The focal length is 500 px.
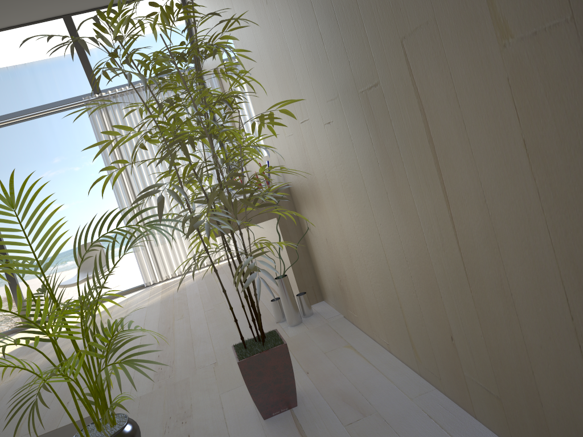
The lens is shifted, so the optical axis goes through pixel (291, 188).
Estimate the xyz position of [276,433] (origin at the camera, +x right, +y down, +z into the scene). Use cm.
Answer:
(-5, 90, 185)

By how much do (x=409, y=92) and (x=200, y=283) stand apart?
3.84 metres

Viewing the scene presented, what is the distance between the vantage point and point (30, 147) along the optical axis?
14406mm

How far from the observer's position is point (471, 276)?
1.35 m

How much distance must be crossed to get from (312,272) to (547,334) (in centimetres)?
212

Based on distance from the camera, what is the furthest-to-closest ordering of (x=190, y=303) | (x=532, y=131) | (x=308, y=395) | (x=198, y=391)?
(x=190, y=303) > (x=198, y=391) > (x=308, y=395) > (x=532, y=131)

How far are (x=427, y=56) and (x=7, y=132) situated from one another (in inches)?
608

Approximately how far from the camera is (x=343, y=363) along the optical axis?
7.35 feet

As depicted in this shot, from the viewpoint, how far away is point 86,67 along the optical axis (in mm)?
5066

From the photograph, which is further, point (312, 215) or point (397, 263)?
point (312, 215)

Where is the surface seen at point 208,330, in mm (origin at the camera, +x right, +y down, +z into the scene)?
(-541, 932, 3291)

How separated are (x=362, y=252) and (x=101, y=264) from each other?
1.05 metres

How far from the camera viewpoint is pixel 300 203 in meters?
2.97

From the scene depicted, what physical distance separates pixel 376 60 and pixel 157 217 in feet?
13.9

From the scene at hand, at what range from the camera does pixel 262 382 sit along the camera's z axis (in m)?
1.94

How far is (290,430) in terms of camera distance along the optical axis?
1.84 m

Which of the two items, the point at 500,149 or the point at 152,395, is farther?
the point at 152,395

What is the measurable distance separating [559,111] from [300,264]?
2386 millimetres

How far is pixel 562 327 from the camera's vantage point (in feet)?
3.46

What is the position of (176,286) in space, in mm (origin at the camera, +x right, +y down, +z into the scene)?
(-1143, 979, 5021)

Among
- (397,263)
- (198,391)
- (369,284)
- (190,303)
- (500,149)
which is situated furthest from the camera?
(190,303)

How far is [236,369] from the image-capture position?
2.54 m

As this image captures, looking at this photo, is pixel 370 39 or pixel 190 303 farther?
pixel 190 303
